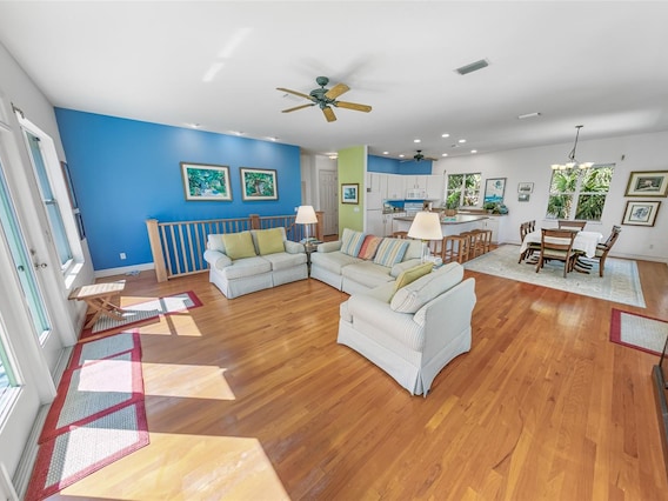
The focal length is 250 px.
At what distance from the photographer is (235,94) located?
10.6ft

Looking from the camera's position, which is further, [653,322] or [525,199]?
[525,199]

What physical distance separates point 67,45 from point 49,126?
75.9 inches

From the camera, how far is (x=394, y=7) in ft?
5.43

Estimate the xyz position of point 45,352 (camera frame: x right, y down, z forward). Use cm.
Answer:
(-237, 84, 224)

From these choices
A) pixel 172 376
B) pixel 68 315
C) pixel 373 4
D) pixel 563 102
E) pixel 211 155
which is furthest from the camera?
pixel 211 155

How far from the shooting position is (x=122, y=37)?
2.14 m

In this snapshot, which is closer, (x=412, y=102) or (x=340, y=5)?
(x=340, y=5)

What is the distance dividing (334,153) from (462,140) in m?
3.65

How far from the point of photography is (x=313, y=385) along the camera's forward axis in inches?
81.3

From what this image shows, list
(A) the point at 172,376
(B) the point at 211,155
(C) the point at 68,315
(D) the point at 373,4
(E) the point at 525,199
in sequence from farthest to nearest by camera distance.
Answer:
(E) the point at 525,199 > (B) the point at 211,155 > (C) the point at 68,315 > (A) the point at 172,376 > (D) the point at 373,4

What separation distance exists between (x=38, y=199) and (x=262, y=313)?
7.81ft

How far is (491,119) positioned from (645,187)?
14.6 feet

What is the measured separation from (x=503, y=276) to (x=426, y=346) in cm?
356

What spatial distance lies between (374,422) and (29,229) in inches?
129

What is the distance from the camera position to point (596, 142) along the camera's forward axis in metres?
5.53

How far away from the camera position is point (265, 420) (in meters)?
1.77

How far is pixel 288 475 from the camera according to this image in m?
1.42

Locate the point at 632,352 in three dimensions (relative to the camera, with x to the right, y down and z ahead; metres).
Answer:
(2.92, 0.99, 2.28)

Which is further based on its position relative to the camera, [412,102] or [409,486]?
[412,102]

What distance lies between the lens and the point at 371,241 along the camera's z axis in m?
4.01

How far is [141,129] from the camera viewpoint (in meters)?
4.60

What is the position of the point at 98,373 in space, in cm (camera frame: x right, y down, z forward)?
(-200, 105, 229)
